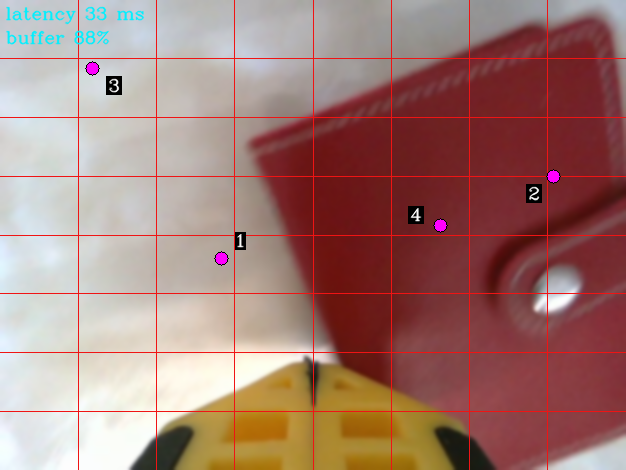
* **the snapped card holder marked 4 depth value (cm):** 8.8
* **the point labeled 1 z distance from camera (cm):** 9.8
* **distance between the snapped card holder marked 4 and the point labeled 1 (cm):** 5.4
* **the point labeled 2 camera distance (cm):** 8.7
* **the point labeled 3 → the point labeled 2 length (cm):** 10.7
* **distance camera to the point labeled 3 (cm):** 8.5
